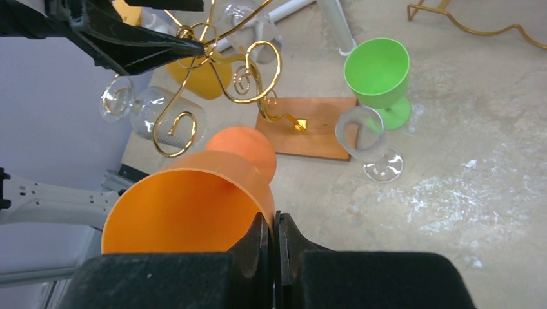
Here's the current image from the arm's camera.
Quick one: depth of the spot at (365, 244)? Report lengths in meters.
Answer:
0.482
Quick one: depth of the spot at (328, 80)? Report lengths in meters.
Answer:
0.582
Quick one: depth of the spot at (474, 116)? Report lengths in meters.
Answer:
0.448
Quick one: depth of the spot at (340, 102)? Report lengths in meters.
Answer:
0.539
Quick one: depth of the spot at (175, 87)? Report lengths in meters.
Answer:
0.794
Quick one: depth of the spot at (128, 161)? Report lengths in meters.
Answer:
0.827
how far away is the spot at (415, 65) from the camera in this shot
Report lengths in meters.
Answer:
0.507
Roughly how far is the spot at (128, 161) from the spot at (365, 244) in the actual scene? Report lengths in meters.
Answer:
0.702
